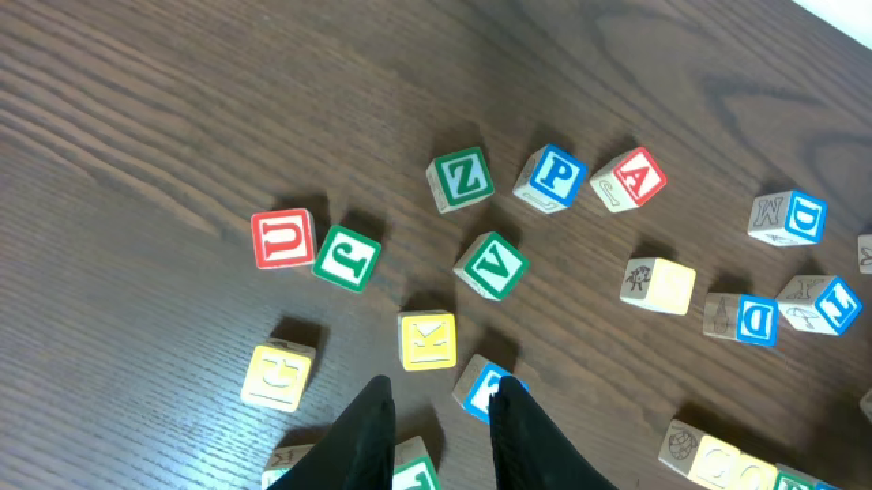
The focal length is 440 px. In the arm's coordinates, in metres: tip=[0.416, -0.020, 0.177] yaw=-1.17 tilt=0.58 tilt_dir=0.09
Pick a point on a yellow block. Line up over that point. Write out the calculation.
Yellow block: at (428, 331)
Spot straight below the gripper: (378, 324)
Offset right in the image ≈ 0.026 m
Offset up in the image ≈ -0.001 m
Image right, in the arm's axes = (cos(yaw), sin(yaw)) = (cos(-1.17), sin(-1.17)) = (0.390, -0.921)
Image up, in the arm's axes = (-sin(yaw), cos(yaw)) = (0.921, 0.390)
Move = offset right × image right + offset up × image up = 0.026 × (0.390, -0.921) + (-0.001) × (0.921, 0.390) = (0.009, -0.024) m
New position = tip + move = (0.416, -0.020) + (0.009, -0.024) = (0.425, -0.044) m
Length of the move = √(0.009² + (-0.024)²) = 0.026 m
Lined up before moving (within 0.02 m)? 0.026 ≥ 0.02, so no
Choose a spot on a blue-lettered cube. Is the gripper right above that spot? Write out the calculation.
Blue-lettered cube: at (788, 213)
Spot straight below the gripper: (378, 324)
Offset right in the image ≈ 0.271 m
Offset up in the image ≈ 0.075 m
Image right, in the arm's axes = (cos(yaw), sin(yaw)) = (cos(-1.17), sin(-1.17)) = (0.390, -0.921)
Image up, in the arm's axes = (-sin(yaw), cos(yaw)) = (0.921, 0.390)
Move = offset right × image right + offset up × image up = 0.271 × (0.390, -0.921) + 0.075 × (0.921, 0.390) = (0.175, -0.220) m
New position = tip + move = (0.416, -0.020) + (0.175, -0.220) = (0.591, -0.240) m
Length of the move = √(0.175² + (-0.220)²) = 0.281 m
Lined up (within 0.02 m)? 0.281 ≥ 0.02, so no
